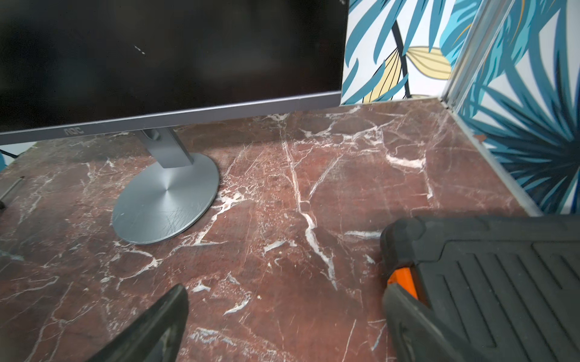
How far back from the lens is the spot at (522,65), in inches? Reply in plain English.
In camera coordinates, the spot at (522,65) has a depth of 13.8 in.
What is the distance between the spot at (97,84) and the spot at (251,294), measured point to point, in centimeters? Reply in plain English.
A string stretched from the spot at (97,84) to the spot at (251,294) would measure 27.7 cm.
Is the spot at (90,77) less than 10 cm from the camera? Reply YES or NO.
NO.
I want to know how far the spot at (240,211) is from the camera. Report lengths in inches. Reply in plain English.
The spot at (240,211) sits 13.9 in from the camera.
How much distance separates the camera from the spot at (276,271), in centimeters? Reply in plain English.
Relative to the camera, the spot at (276,271) sits at a depth of 28.2 cm.
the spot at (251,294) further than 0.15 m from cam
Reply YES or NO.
YES.
